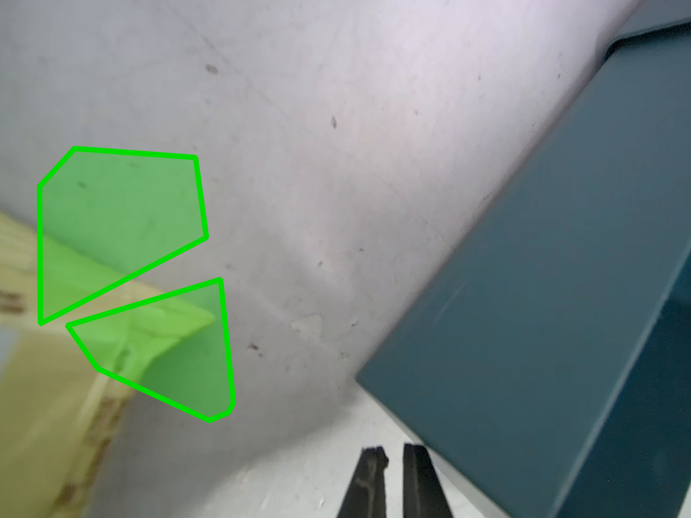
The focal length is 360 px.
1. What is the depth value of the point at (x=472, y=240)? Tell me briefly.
That's 11.7 centimeters.
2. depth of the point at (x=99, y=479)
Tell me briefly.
Maybe 7.3 centimeters.
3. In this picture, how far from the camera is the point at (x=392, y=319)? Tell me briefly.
The camera is 11.1 centimeters from the point at (x=392, y=319).
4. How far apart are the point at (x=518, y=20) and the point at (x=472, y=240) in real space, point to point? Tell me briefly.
About 7.3 centimeters apart.
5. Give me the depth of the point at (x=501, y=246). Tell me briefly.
10.7 centimeters or so.
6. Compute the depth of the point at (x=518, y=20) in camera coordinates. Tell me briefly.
I'd say 11.7 centimeters.
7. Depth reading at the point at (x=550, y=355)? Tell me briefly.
About 7.6 centimeters.
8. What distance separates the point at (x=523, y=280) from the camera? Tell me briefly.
About 9.4 centimeters.
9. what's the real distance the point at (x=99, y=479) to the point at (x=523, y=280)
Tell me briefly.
Looks like 10.3 centimeters.
